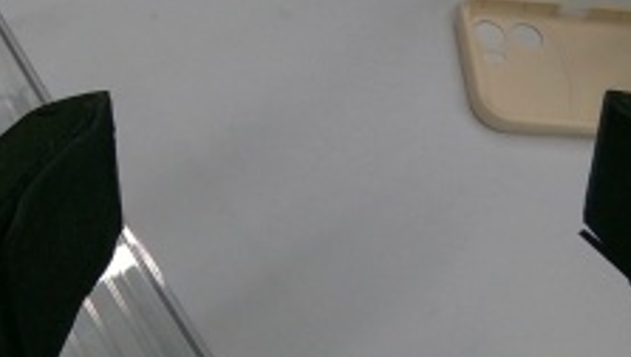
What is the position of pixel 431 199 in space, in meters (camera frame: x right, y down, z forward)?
(0.051, 0.009, 0.270)

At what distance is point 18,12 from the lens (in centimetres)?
28.6

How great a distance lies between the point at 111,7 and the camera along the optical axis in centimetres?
29.5

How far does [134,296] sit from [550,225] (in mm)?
177

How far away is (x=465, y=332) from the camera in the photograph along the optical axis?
0.245 m

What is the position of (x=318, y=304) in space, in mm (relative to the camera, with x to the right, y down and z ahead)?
(1, 48, 241)

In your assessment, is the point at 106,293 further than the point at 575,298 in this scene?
No

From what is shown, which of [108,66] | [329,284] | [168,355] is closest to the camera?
[168,355]

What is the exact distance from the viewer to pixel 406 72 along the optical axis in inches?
11.86

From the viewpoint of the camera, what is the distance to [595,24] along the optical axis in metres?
0.336

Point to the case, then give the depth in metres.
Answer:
[606,63], 0.323 metres

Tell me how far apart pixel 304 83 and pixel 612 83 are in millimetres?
163

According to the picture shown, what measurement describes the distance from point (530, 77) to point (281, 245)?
158 millimetres

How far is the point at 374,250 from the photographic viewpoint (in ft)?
0.839

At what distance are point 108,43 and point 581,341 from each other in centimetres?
24.3

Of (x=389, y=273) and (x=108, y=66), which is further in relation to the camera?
(x=108, y=66)

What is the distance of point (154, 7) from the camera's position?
299 millimetres

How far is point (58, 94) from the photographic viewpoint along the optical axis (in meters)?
0.269
